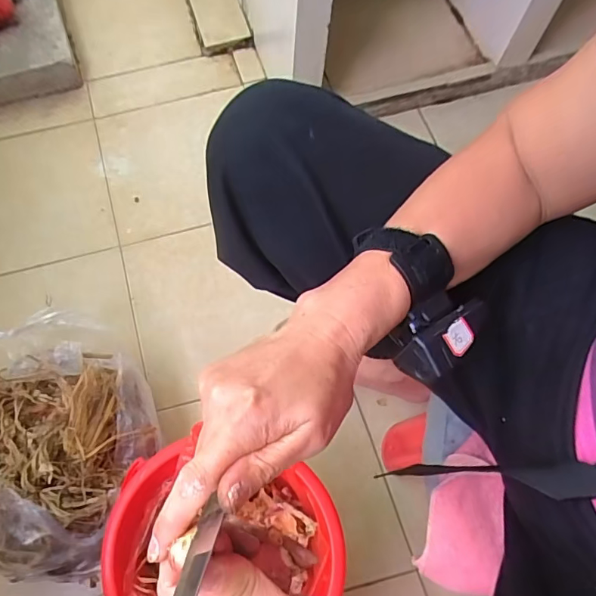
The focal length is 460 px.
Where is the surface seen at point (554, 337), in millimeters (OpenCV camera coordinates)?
(188, 33, 368)

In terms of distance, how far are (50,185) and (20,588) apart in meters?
0.66

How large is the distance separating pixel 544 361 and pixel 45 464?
1.583 feet

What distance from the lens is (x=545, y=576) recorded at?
0.34 meters

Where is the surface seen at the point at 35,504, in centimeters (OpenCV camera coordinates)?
(-28.1, 22.1, 44.3)

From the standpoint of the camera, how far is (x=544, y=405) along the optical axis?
1.144 ft

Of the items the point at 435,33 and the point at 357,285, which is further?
the point at 435,33

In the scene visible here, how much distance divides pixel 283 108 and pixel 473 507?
0.39 metres

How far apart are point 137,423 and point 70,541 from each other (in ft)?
0.50

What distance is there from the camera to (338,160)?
14.93 inches

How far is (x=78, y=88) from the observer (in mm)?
944

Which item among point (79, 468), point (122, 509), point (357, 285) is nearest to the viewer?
point (357, 285)

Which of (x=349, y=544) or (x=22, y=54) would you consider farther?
(x=22, y=54)

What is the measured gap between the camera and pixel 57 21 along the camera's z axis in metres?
0.97

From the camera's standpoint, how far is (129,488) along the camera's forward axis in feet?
1.41

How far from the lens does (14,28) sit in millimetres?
939

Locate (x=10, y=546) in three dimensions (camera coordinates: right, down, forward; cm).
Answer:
(-33.1, 28.5, 46.8)

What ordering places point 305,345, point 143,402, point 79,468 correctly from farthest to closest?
point 143,402
point 79,468
point 305,345

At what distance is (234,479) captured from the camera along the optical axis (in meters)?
0.21

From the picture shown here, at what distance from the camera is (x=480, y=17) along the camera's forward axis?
99.3 cm

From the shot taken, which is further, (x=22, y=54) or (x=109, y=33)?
(x=109, y=33)

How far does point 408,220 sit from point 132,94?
2.734ft

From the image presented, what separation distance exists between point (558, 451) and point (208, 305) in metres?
0.54
